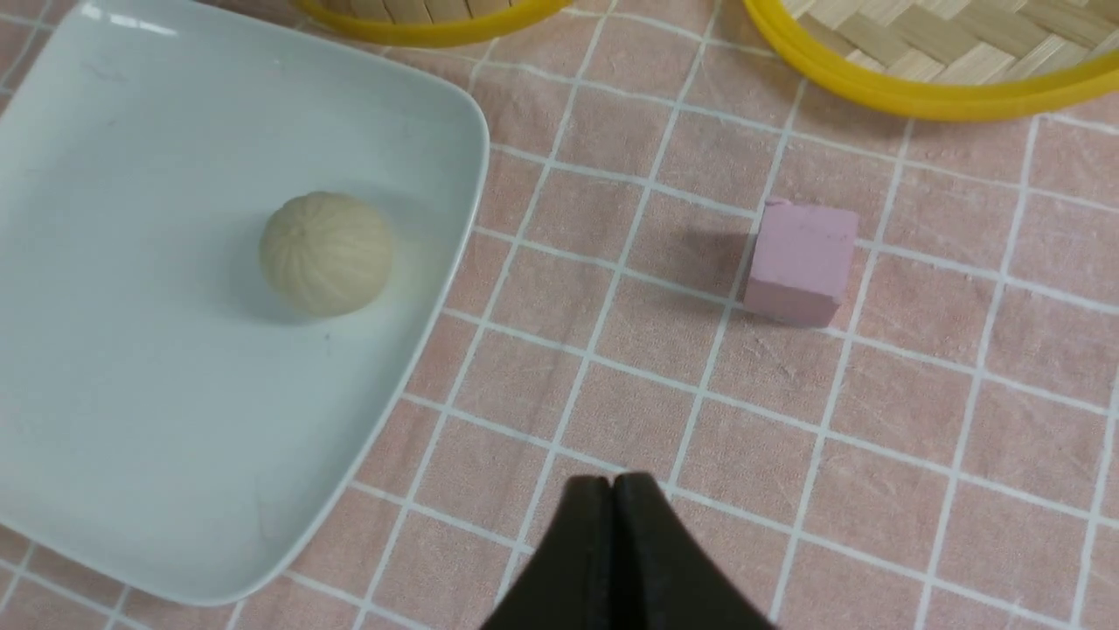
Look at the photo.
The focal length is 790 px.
### Please report the distance between the lens and the cube. Report lengths in cm. Leave out the unit.
29.3

### For a 7 cm opening, is the cube narrow enough?
yes

